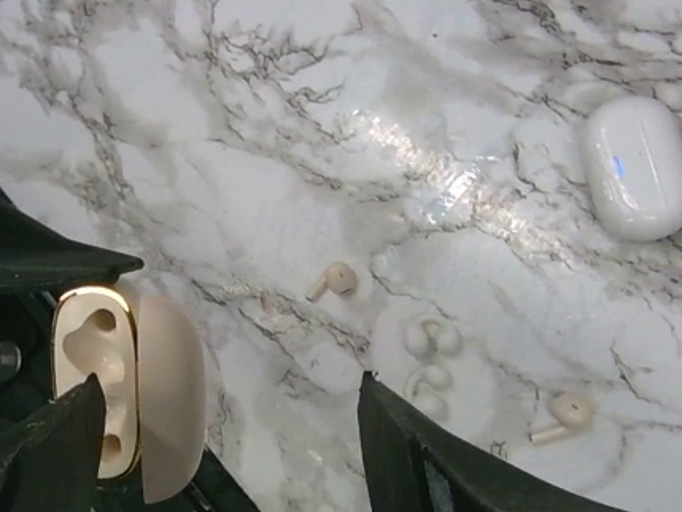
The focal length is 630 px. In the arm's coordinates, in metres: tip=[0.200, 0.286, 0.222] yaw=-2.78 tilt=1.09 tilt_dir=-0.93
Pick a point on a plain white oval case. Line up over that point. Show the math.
Plain white oval case: at (641, 182)
Where the gripper would land: (425, 397)
Error right in the image ≈ 0.106 m
Error up in the image ≈ 0.093 m
Image right, in the arm's axes = (cos(yaw), sin(yaw)) = (cos(-2.78), sin(-2.78)) = (-0.935, -0.354)
Image up, in the arm's axes = (-sin(yaw), cos(yaw)) = (0.354, -0.935)
Move = error right × image right + error up × image up = 0.106 × (-0.935, -0.354) + 0.093 × (0.354, -0.935) = (-0.066, -0.124) m
Target = tip + move = (0.200, 0.286) + (-0.066, -0.124) = (0.134, 0.162) m
Distance to move = √((-0.066)² + (-0.124)²) = 0.140 m
Lined up before moving (within 0.02 m)? 0.140 ≥ 0.02, so no
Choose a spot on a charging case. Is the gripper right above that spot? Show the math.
Charging case: at (135, 341)
Where the gripper would land: (425, 397)
Error right in the image ≈ -0.021 m
Error up in the image ≈ 0.013 m
Image right, in the arm's axes = (cos(yaw), sin(yaw)) = (cos(-2.78), sin(-2.78)) = (-0.935, -0.354)
Image up, in the arm's axes = (-sin(yaw), cos(yaw)) = (0.354, -0.935)
Move = error right × image right + error up × image up = -0.021 × (-0.935, -0.354) + 0.013 × (0.354, -0.935) = (0.024, -0.005) m
Target = tip + move = (0.200, 0.286) + (0.024, -0.005) = (0.224, 0.281) m
Distance to move = √(0.024² + (-0.005)²) = 0.025 m
Lined up (within 0.02 m)? 0.025 ≥ 0.02, so no
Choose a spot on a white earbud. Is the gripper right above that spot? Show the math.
White earbud: at (571, 407)
Where the gripper would land: (425, 397)
Error right in the image ≈ 0.069 m
Error up in the image ≈ -0.006 m
Image right, in the arm's axes = (cos(yaw), sin(yaw)) = (cos(-2.78), sin(-2.78)) = (-0.935, -0.354)
Image up, in the arm's axes = (-sin(yaw), cos(yaw)) = (0.354, -0.935)
Move = error right × image right + error up × image up = 0.069 × (-0.935, -0.354) + (-0.006) × (0.354, -0.935) = (-0.067, -0.019) m
Target = tip + move = (0.200, 0.286) + (-0.067, -0.019) = (0.133, 0.267) m
Distance to move = √((-0.067)² + (-0.019)²) = 0.070 m
Lined up (within 0.02 m)? 0.070 ≥ 0.02, so no
